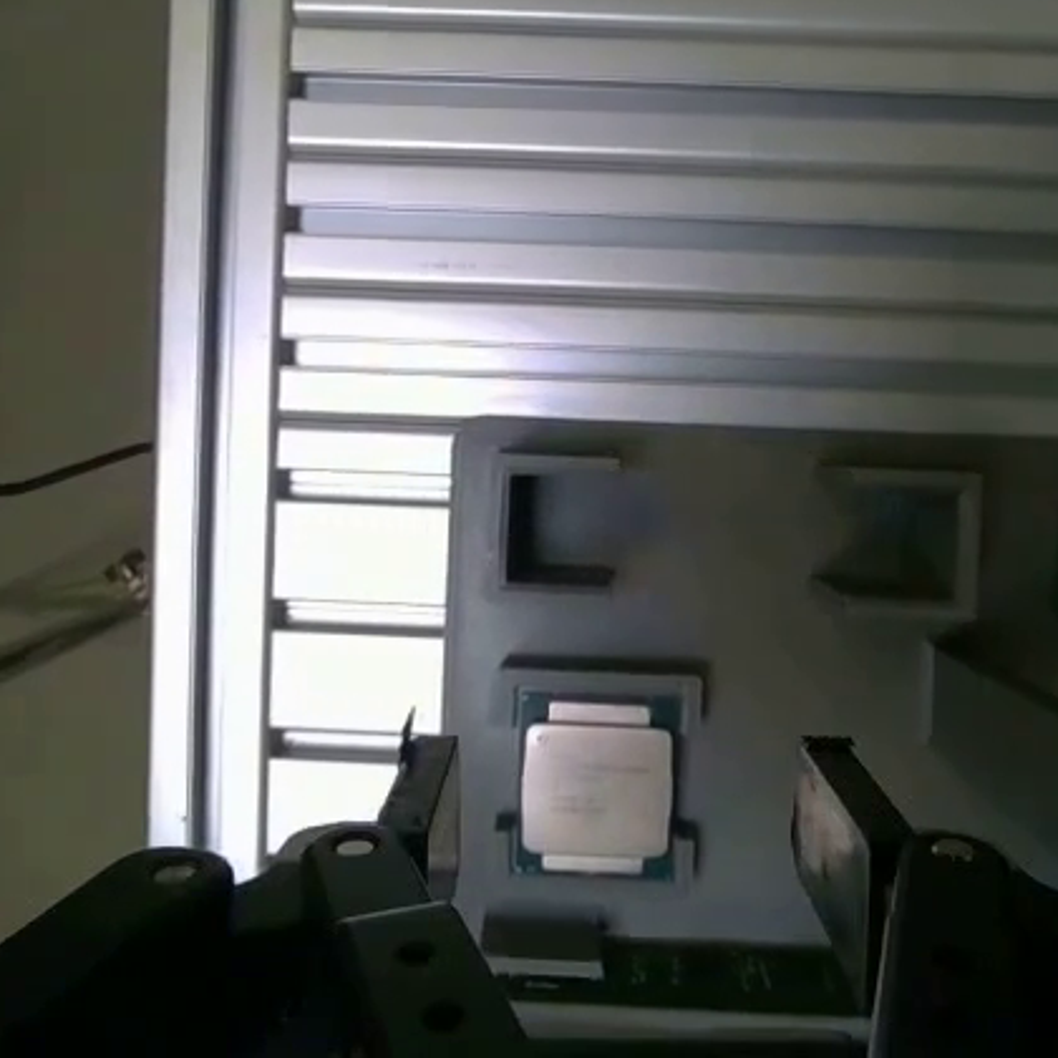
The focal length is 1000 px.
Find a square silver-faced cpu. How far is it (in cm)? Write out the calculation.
Position in the image: (595, 782)
Opposite edges: (521, 795), (670, 800)
Size in pixels = √((670 - 521)² + (800 - 795)²) = 149 px
Actual size ≈ 4.2 cm
Distance = focal length × actual size / size in pixels = 1000 × 4.2 / 149 = 28.2 cm
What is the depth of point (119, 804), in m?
1.17
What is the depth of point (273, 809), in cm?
30.5
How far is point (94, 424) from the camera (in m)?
1.15
